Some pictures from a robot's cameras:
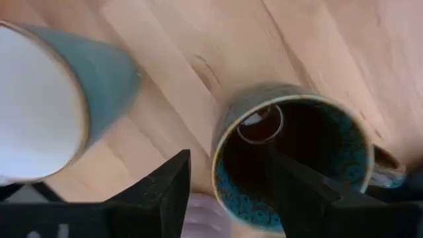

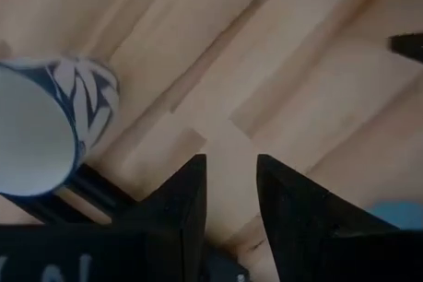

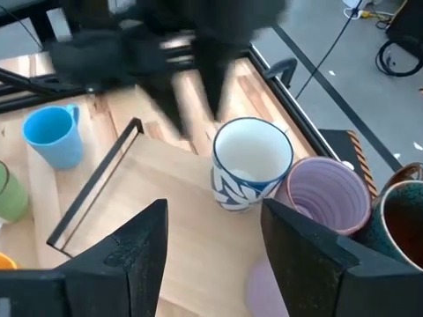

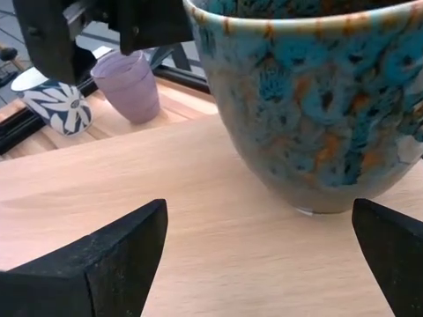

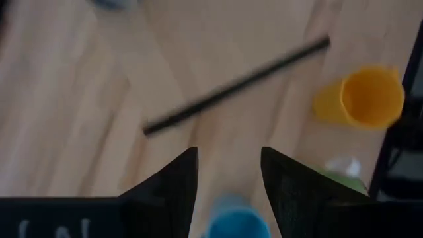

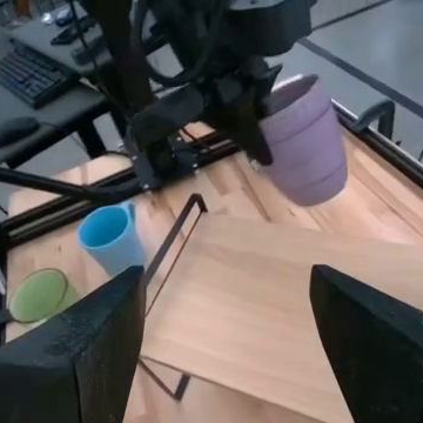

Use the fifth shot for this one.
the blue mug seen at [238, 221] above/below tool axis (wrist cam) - down by 20.8 cm
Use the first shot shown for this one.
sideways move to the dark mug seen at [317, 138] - right by 8.1 cm
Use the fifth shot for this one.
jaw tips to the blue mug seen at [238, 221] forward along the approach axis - 16.5 cm
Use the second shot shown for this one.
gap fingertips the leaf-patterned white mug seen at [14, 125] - 13.4 cm
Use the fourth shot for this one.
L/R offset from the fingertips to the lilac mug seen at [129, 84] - left by 17.7 cm
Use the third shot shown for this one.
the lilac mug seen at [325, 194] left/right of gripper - right
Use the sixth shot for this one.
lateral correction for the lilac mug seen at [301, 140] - right
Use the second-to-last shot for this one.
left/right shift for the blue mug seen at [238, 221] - right by 3.0 cm
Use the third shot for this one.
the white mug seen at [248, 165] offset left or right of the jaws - right by 4.9 cm
